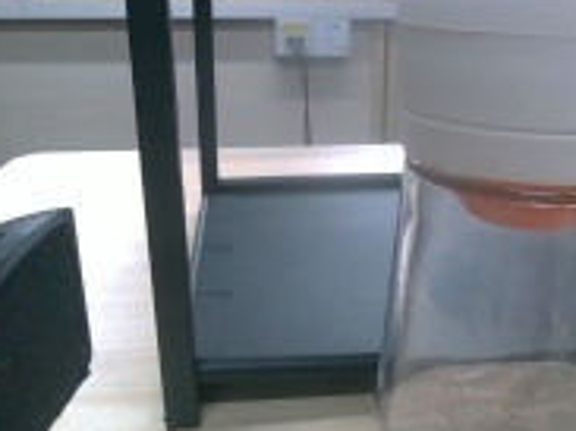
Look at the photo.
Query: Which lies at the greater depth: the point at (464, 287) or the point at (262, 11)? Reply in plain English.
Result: That's the point at (262, 11).
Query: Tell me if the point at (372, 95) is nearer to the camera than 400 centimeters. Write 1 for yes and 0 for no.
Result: 1
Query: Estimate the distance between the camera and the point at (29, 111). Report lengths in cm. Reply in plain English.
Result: I'd estimate 176 centimeters.
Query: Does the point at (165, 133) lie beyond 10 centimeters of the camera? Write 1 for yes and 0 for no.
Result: 1
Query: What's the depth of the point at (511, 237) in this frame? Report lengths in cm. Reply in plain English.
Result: Depth: 14 centimeters.
